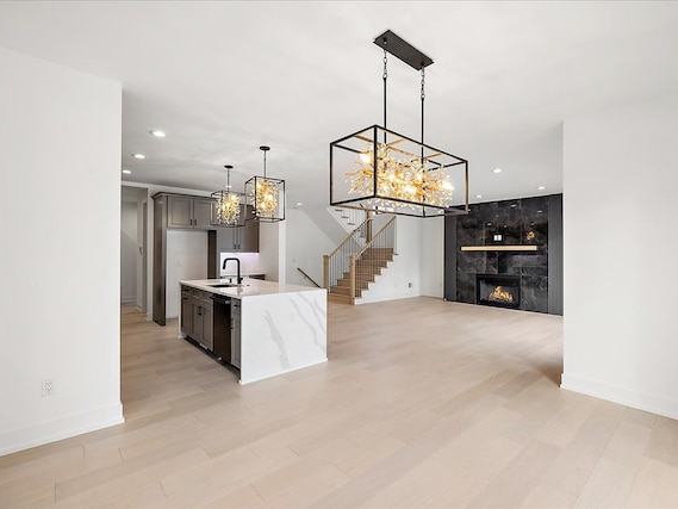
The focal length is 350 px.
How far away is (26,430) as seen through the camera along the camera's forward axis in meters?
2.54

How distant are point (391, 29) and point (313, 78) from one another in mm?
826

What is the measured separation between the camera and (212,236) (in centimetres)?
756

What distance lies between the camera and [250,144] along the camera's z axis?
4.45 metres

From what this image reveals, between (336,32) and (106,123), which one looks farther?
(106,123)

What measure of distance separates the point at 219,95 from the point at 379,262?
298 inches

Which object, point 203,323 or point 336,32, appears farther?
point 203,323

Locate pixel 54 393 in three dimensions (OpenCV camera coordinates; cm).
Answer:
(-208, 102, 264)

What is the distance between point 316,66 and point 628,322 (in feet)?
11.5

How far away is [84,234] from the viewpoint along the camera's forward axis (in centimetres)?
275

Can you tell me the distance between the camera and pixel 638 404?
297 cm

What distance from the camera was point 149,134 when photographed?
4.10m

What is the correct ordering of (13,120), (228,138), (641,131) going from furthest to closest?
(228,138) > (641,131) > (13,120)

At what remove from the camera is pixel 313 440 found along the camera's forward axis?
254 centimetres

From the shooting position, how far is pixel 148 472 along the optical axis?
2205 millimetres

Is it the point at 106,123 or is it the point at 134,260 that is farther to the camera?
the point at 134,260

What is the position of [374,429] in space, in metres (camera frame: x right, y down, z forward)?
(0.28, 1.35, 2.66)

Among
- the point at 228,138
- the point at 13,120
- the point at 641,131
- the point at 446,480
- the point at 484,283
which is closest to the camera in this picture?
the point at 446,480

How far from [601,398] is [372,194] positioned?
122 inches

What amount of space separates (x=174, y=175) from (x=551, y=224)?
25.6ft

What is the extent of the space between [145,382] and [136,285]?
20.2 feet

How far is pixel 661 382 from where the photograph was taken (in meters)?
2.87

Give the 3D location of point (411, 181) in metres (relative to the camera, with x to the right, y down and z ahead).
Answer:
(0.48, -0.48, 2.25)
